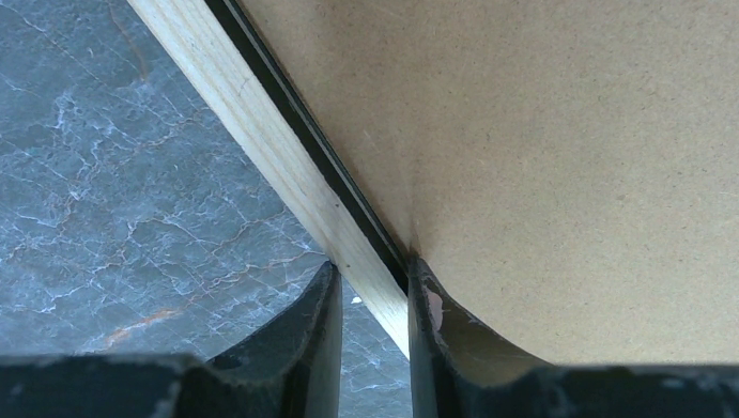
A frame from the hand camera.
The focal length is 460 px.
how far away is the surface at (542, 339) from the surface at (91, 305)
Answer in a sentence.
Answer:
A string stretched from the surface at (91, 305) to the surface at (542, 339) would measure 192 millimetres.
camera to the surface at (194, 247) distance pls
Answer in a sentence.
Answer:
From where the picture was taken, the surface at (194, 247) is about 173 millimetres away.
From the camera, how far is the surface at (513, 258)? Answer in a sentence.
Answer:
The z-distance from the camera to the surface at (513, 258) is 156 millimetres.
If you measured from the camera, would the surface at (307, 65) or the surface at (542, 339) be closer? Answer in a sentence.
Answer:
Of the surface at (542, 339) and the surface at (307, 65), the one nearer the lens is the surface at (307, 65).
